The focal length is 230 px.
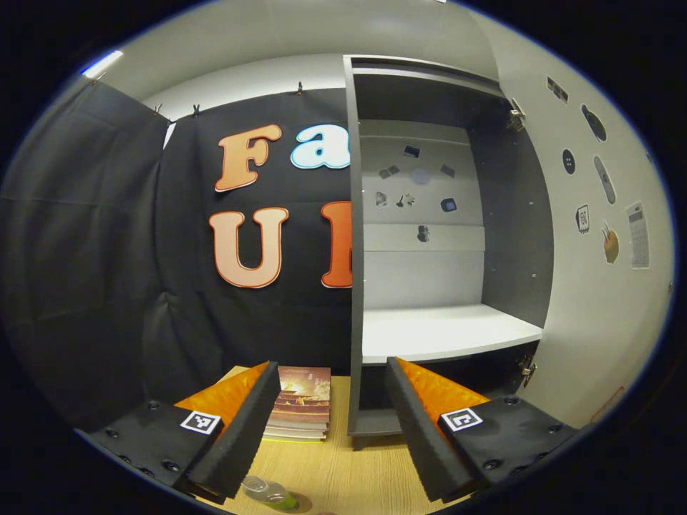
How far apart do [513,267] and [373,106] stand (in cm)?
61.6

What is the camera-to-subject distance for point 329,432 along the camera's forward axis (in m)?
0.411

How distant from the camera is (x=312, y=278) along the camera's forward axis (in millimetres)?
747

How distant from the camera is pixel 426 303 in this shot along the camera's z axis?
58.1cm

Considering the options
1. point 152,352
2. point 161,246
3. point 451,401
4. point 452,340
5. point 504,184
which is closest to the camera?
point 451,401

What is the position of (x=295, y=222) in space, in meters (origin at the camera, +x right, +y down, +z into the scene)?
(-0.162, -0.138, 0.763)

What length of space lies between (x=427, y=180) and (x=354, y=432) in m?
0.709

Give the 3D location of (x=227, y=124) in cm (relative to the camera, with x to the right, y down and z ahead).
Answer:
(-54.2, -73.0, 81.0)

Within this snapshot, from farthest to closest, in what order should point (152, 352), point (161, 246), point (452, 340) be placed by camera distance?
point (161, 246) > point (152, 352) > point (452, 340)

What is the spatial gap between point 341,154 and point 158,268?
907 millimetres

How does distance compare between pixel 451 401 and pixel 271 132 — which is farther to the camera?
pixel 271 132

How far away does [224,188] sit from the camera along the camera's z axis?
2.560 feet

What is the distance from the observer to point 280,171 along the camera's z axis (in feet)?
2.556

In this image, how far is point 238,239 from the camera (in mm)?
775

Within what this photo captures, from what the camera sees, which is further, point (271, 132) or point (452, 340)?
point (271, 132)

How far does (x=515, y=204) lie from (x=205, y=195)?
1.055 metres

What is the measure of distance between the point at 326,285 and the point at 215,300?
0.455 meters

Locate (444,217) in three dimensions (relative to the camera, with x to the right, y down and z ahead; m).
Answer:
(0.285, -0.126, 0.589)

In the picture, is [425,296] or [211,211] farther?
[211,211]

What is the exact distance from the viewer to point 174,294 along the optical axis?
0.740m

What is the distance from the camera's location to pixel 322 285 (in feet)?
2.437

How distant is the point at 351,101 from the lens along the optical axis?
0.950 ft

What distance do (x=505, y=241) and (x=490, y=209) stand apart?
0.121 meters
